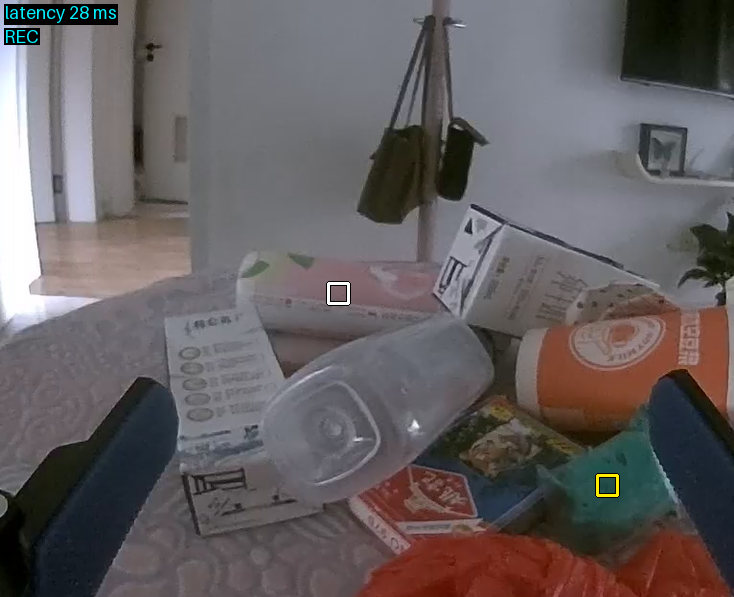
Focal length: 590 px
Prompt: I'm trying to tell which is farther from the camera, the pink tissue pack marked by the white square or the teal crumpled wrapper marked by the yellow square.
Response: The pink tissue pack

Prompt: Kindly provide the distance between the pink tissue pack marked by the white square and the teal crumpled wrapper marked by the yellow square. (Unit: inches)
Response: About 7.6 inches

